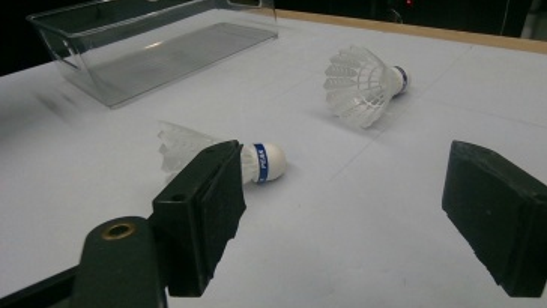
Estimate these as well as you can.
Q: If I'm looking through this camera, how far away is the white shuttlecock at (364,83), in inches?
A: 10.5 inches or so.
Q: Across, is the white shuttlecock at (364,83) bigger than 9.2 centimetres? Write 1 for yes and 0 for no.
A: 0
